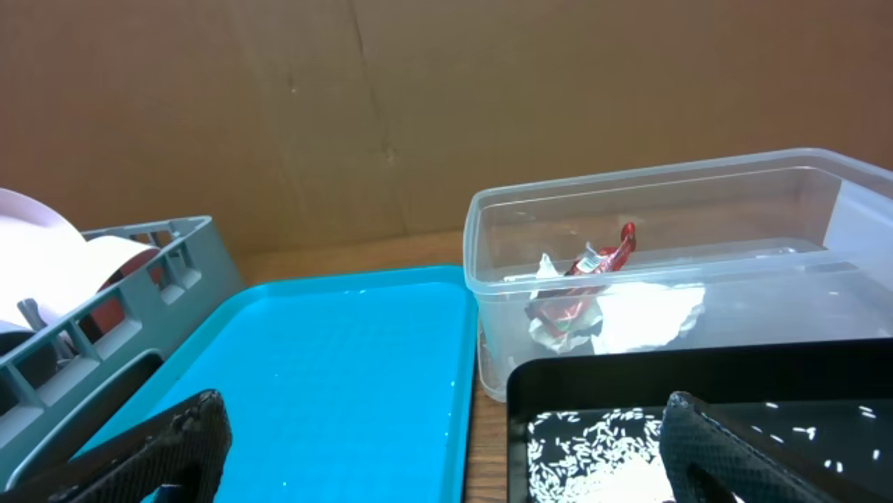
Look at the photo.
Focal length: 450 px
How far are the fingers' ends from the black tray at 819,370?
A) 298 mm
B) 35 mm
C) 146 mm
D) 71 mm

A

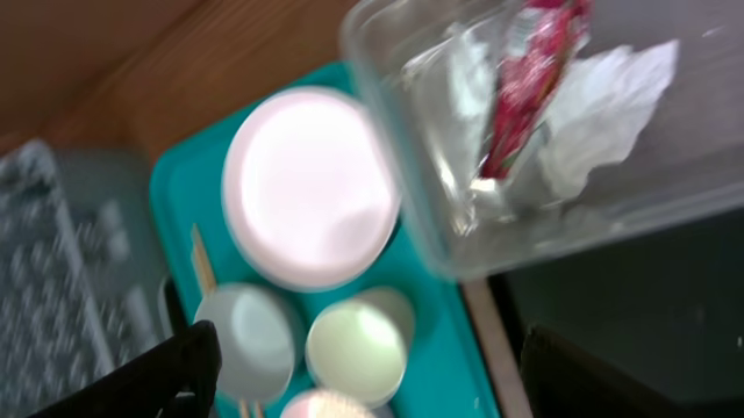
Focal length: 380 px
How far are the fingers' ends from the chopstick at 200,259?
A) 137 mm
B) 387 mm
C) 650 mm
D) 230 mm

B

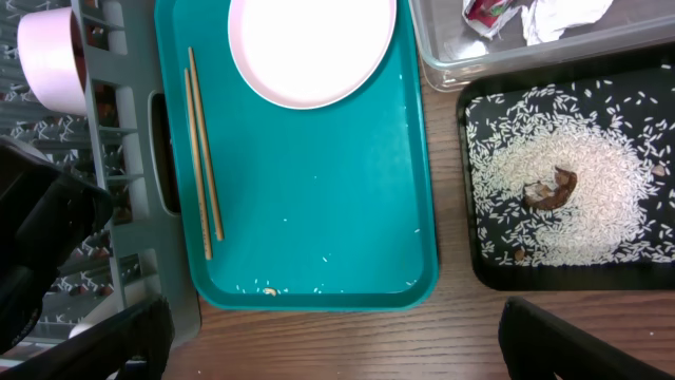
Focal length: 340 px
How far are the fingers' ends from the black tray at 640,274?
A) 180 mm
B) 334 mm
C) 619 mm

B

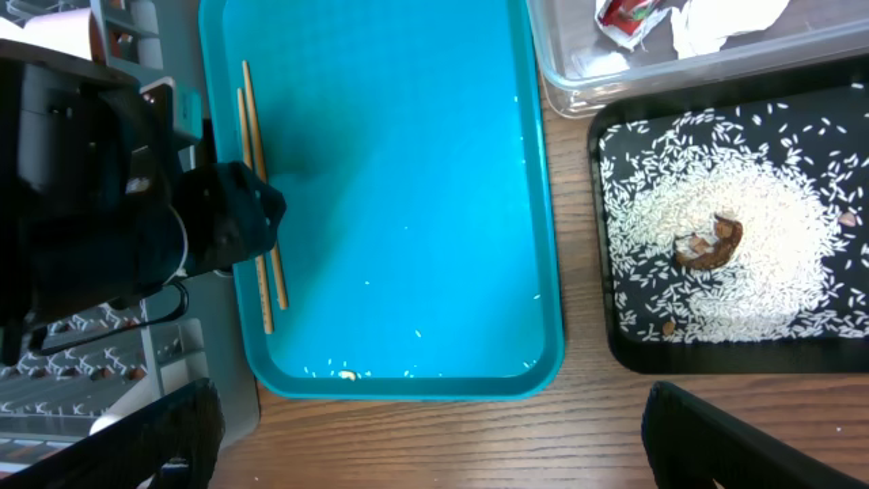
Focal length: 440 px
How far are the fingers' ends from the black tray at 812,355?
A) 210 mm
B) 517 mm
C) 134 mm
D) 330 mm

D

